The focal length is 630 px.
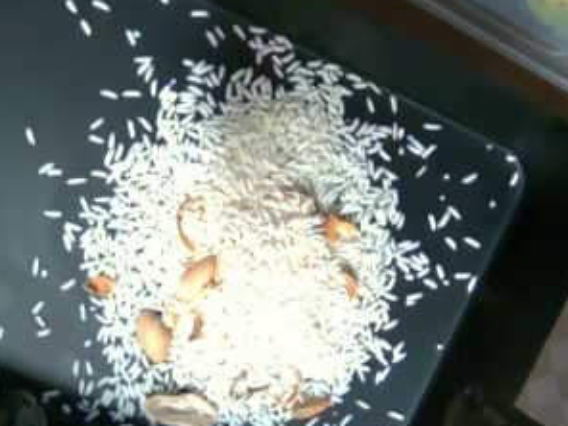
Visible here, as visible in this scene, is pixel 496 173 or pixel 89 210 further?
pixel 496 173

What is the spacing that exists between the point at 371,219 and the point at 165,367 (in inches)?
3.84

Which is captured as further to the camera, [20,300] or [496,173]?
[496,173]

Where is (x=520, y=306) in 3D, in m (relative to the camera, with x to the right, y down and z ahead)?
(0.088, 0.035, 0.240)

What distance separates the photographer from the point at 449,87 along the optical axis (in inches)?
9.17

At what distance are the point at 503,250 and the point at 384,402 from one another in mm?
77

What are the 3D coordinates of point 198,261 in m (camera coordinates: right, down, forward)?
(-0.033, 0.018, 0.235)

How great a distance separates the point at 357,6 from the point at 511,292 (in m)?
0.124

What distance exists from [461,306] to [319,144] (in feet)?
0.285

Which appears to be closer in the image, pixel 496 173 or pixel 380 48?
pixel 380 48

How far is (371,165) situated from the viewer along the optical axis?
0.243 meters

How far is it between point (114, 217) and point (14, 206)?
0.037 metres

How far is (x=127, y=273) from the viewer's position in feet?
0.764

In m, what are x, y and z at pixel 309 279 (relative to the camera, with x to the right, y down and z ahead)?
(0.009, 0.025, 0.242)

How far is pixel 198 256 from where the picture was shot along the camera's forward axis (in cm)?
23.5

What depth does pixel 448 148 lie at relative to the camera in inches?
9.71

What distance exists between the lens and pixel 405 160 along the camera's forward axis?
0.803 ft

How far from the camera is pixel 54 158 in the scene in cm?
22.5

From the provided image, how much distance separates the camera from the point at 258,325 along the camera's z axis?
0.241 metres

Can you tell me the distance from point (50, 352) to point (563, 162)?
8.02 inches

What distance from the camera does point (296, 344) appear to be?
0.245 m
